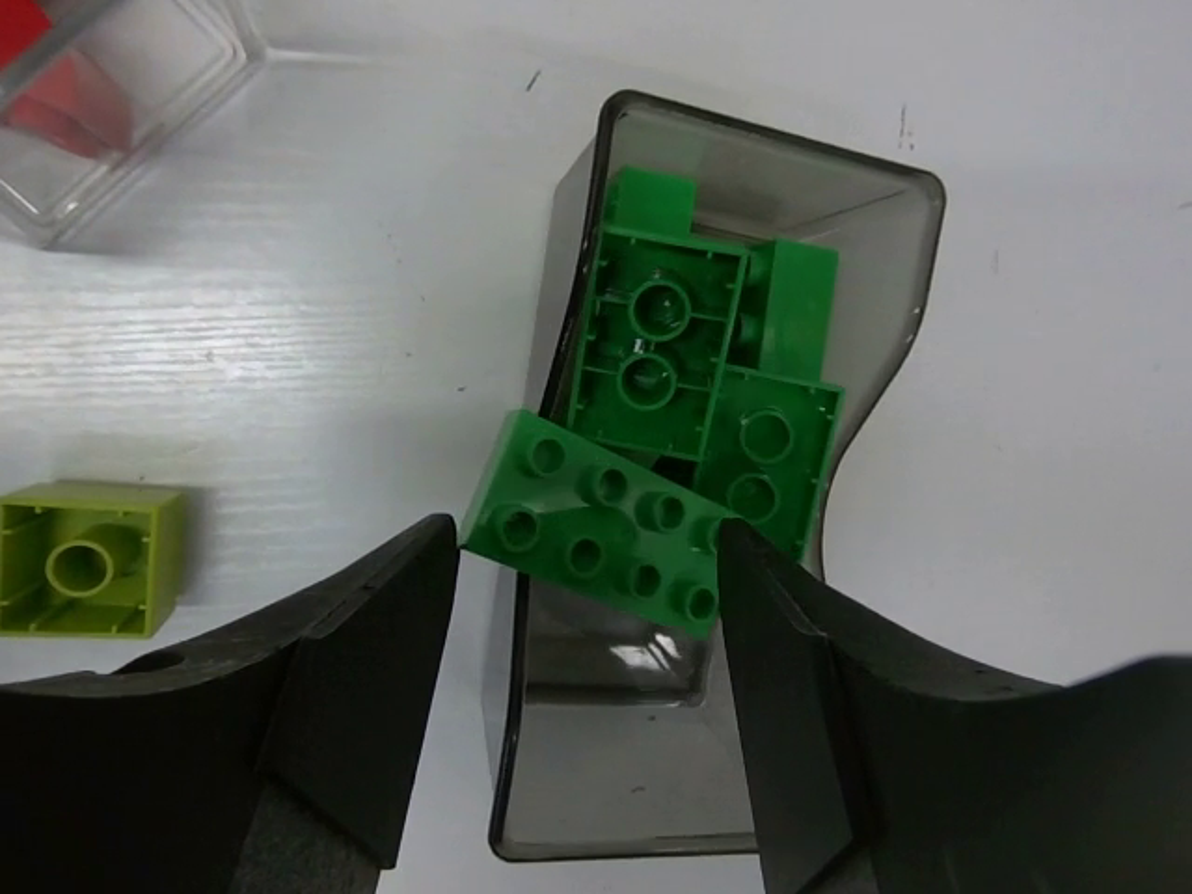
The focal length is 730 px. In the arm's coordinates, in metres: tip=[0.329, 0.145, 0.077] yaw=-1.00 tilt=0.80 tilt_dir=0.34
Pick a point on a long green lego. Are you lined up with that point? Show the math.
Long green lego: at (596, 526)
Spot straight below the gripper: (583, 535)
Gap right in the picture ~ 0.003 m
Gap up in the picture ~ 0.001 m
Picture right, in the arm's axes = (cos(yaw), sin(yaw)) = (cos(-1.00), sin(-1.00)) = (0.540, -0.841)
Picture up, in the arm's axes = (-sin(yaw), cos(yaw)) = (0.841, 0.540)
Move = gap right * picture right + gap up * picture up = 0.003 * (0.540, -0.841) + 0.001 * (0.841, 0.540) = (0.002, -0.002) m
Target = tip + move = (0.329, 0.145) + (0.002, -0.002) = (0.331, 0.143) m
Length of the move = sqrt(0.002**2 + (-0.002)**2) = 0.003 m
Lined up (within 0.02 m)? 0.003 < 0.02, so yes
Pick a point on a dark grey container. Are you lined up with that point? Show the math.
Dark grey container: at (615, 764)
Spot straight below the gripper: (583, 535)
Gap right in the picture ~ 0.015 m
Gap up in the picture ~ -0.070 m
Picture right, in the arm's axes = (cos(yaw), sin(yaw)) = (cos(-1.00), sin(-1.00)) = (0.540, -0.841)
Picture up, in the arm's axes = (-sin(yaw), cos(yaw)) = (0.841, 0.540)
Move = gap right * picture right + gap up * picture up = 0.015 * (0.540, -0.841) + (-0.070) * (0.841, 0.540) = (-0.051, -0.050) m
Target = tip + move = (0.329, 0.145) + (-0.051, -0.050) = (0.278, 0.095) m
Length of the move = sqrt((-0.051)**2 + (-0.050)**2) = 0.071 m
Lined up (within 0.02 m)? 0.071 >= 0.02, so no
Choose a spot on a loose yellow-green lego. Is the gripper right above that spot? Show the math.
Loose yellow-green lego: at (94, 555)
Spot straight below the gripper: (583, 535)
Gap right in the picture ~ -0.109 m
Gap up in the picture ~ -0.010 m
Picture right, in the arm's axes = (cos(yaw), sin(yaw)) = (cos(-1.00), sin(-1.00)) = (0.540, -0.841)
Picture up, in the arm's axes = (-sin(yaw), cos(yaw)) = (0.841, 0.540)
Move = gap right * picture right + gap up * picture up = -0.109 * (0.540, -0.841) + (-0.010) * (0.841, 0.540) = (-0.067, 0.086) m
Target = tip + move = (0.329, 0.145) + (-0.067, 0.086) = (0.262, 0.231) m
Length of the move = sqrt((-0.067)**2 + 0.086**2) = 0.109 m
Lined up (within 0.02 m)? 0.109 >= 0.02, so no
